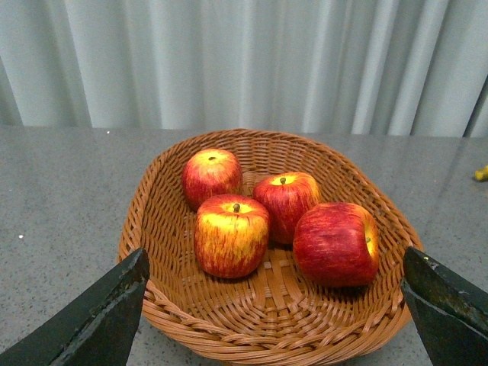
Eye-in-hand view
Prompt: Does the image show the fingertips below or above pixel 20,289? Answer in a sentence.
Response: In the image, the fingertips are above pixel 20,289.

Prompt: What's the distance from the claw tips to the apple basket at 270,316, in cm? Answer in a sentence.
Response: The straight-line distance between the gripper tips and the apple basket at 270,316 is 16.2 cm.

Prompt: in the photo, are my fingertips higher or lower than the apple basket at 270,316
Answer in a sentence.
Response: The fingertips are higher in the photo.

